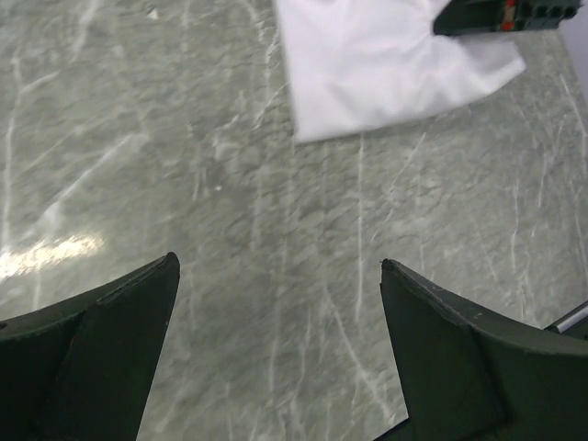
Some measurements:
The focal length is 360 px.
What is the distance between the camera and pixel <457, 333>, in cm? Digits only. 8.0
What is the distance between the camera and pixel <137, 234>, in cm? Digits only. 27.2
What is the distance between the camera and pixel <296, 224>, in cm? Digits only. 32.5
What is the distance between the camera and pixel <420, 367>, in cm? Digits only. 10.3
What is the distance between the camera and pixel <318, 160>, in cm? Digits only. 34.4
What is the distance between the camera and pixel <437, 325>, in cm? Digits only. 9.1
